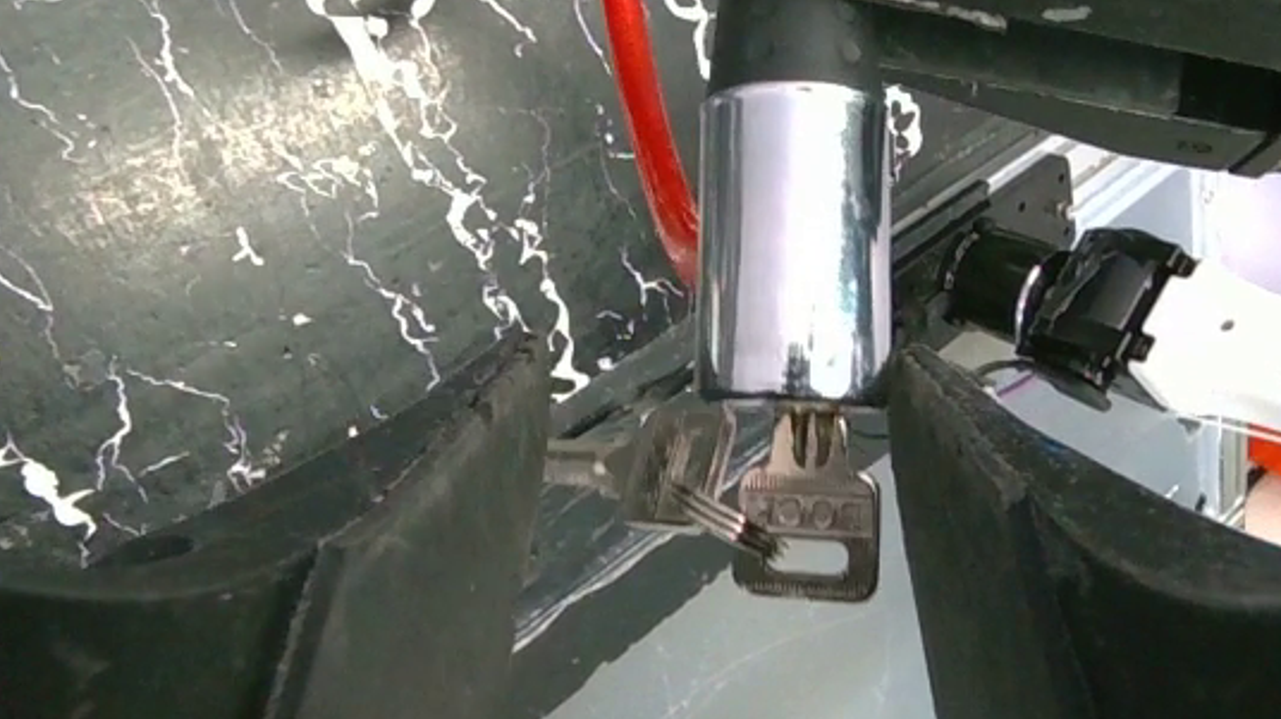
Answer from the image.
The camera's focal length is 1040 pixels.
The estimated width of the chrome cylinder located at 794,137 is 23 millimeters.
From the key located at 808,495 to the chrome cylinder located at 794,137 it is 44 millimeters.
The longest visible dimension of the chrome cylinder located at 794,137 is 38 millimeters.
